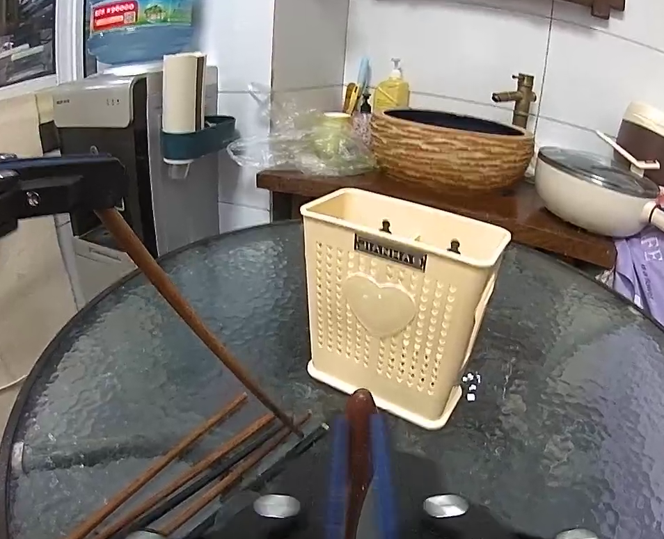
### What distance separates the surface at [49, 62] from the camera? Give it in centimeters. Roughly is fine. Don't use digits.
Eighty-seven centimetres

### Could you check if the surface at [40, 348] is closer to the camera than 250 centimetres? Write 1 for yes and 0 for no.
1

### Which one is more in the foreground, the surface at [465, 409] or the surface at [257, 74]?
The surface at [465, 409]

### What is the depth separation between the surface at [124, 521] and the surface at [358, 4], the farther of the two? Give it in centimeters. Roughly is fine. Don't use digits.
Ninety centimetres

### how far away is the surface at [613, 434] from the camera in this shot
Give it in centimeters. Roughly is fine. Don't use digits.
Thirty-one centimetres

